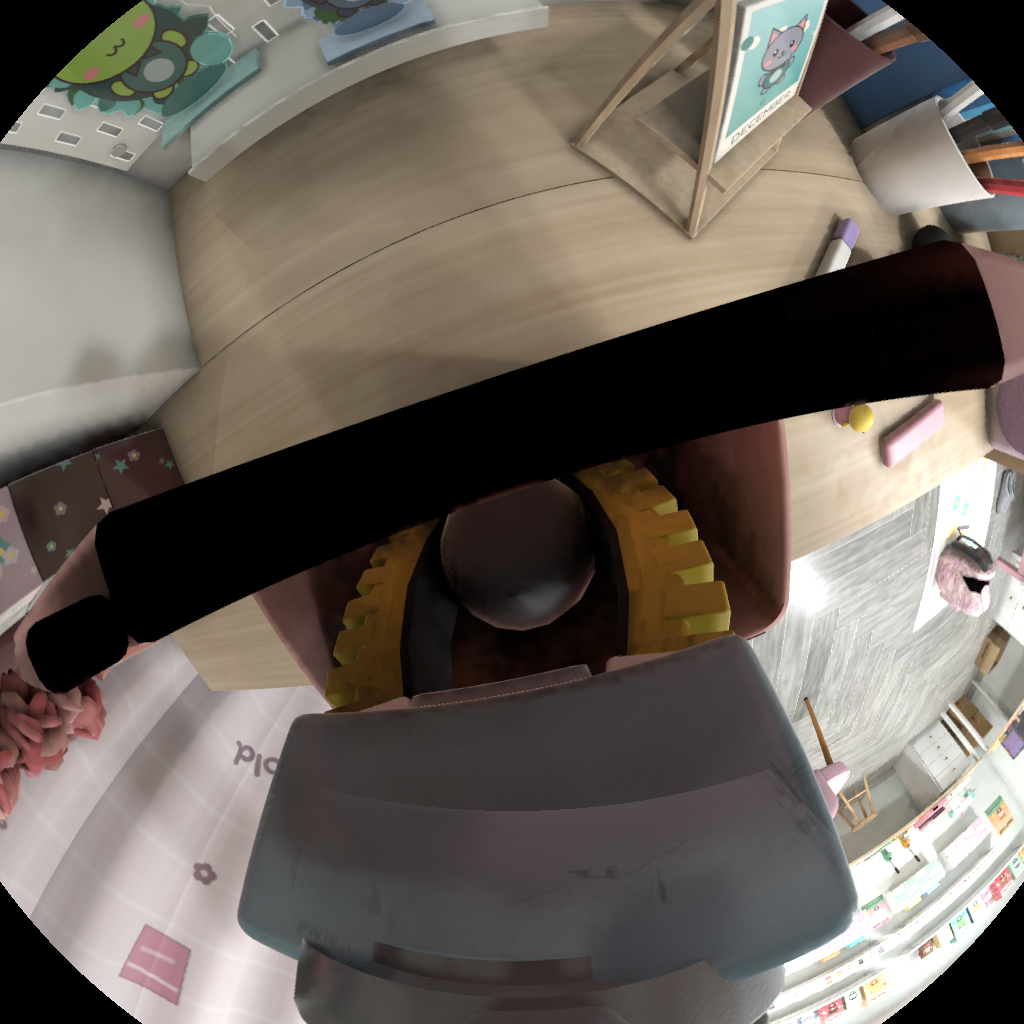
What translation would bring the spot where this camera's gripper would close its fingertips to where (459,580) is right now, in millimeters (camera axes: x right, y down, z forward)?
(-17, 17, -35)

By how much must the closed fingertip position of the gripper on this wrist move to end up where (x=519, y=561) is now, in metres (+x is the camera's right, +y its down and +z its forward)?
(0.000, 0.010, -0.044)

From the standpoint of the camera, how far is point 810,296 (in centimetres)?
1.4

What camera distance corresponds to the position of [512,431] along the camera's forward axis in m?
0.075

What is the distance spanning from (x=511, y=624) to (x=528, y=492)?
1.51 inches

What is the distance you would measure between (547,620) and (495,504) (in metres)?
0.037

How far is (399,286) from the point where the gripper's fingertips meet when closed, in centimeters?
14.3

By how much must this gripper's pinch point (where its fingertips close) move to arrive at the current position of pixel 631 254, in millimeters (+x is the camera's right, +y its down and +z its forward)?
(62, -140, 23)

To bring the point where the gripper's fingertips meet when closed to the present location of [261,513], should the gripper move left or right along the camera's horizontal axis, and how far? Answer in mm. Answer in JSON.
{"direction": "left", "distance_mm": 39}

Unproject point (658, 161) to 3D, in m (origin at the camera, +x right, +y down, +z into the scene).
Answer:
(0.081, -0.195, 0.136)

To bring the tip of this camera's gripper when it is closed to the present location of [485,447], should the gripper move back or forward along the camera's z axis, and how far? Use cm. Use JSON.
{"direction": "back", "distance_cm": 6.4}

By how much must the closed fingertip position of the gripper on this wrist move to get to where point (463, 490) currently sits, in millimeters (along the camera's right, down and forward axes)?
(-6, -5, -106)

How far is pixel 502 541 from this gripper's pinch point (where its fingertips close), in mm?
43

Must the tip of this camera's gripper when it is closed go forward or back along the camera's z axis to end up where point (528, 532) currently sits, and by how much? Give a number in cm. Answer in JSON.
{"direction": "back", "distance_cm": 4.2}

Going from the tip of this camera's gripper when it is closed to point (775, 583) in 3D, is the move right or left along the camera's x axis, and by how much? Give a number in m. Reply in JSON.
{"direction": "right", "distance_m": 0.074}

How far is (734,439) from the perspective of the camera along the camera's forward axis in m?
0.095

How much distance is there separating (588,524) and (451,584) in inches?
1.78

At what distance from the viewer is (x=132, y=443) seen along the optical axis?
0.172 meters

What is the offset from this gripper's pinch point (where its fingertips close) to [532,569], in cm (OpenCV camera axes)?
(0.3, 1.2, -4.4)

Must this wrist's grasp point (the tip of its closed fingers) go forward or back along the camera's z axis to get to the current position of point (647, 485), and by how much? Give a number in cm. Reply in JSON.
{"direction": "back", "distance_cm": 3.6}
